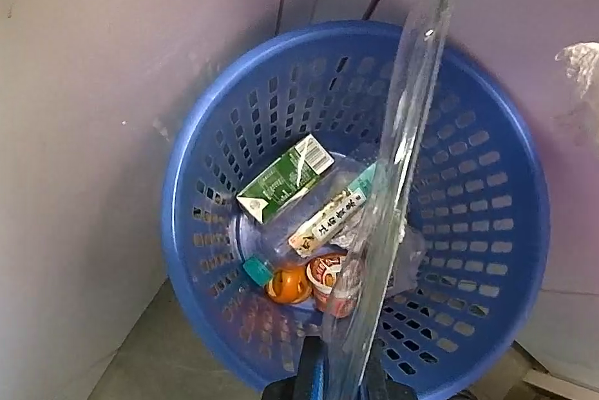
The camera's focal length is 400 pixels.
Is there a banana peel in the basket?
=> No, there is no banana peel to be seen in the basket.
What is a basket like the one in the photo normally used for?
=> Holding trash
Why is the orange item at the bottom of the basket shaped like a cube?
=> The orange item is rounded, not cube-shaped.
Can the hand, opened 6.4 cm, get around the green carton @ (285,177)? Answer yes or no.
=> yes
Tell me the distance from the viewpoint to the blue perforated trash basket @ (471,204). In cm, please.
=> 32.0 cm
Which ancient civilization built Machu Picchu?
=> The Inca
